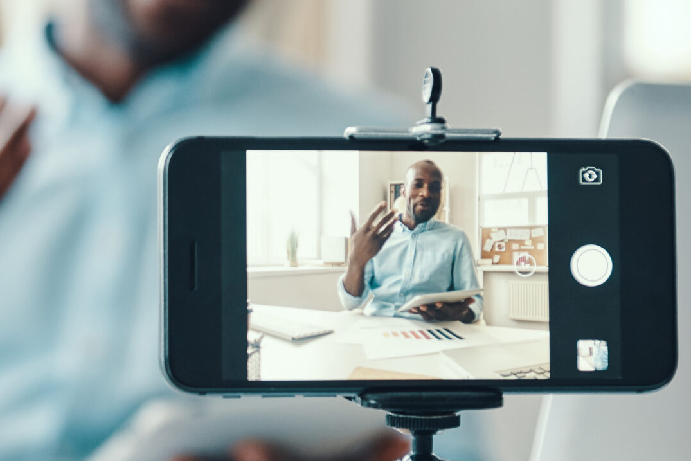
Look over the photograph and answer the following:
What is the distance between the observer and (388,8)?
2.05 meters

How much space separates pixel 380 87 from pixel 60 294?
1.95 ft

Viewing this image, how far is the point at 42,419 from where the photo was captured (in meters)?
1.71

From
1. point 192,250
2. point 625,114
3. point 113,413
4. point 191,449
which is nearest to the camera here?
point 192,250

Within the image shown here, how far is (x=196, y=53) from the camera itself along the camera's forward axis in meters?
1.92

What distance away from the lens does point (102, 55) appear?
191cm

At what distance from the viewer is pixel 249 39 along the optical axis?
190cm

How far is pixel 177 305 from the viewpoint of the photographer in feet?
1.35

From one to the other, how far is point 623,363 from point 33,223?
4.92 ft

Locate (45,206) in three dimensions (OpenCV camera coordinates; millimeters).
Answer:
(-452, -36, 1848)

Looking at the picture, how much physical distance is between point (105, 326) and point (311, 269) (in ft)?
4.62

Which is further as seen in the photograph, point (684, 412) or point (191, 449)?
point (191, 449)

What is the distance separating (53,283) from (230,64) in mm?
436

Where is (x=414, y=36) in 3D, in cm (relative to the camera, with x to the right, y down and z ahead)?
(11, -31, 205)

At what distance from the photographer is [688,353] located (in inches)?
22.3

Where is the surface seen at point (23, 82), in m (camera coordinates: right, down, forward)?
(-0.49, -0.23, 1.88)

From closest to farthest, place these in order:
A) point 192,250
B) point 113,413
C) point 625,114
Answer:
point 192,250 < point 625,114 < point 113,413

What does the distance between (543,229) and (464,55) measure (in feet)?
5.37

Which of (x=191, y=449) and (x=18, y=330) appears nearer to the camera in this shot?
(x=191, y=449)

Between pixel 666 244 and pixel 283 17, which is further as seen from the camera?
pixel 283 17

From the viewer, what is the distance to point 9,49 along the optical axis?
6.25ft

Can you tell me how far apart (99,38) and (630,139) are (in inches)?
59.7

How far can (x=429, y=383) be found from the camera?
430mm
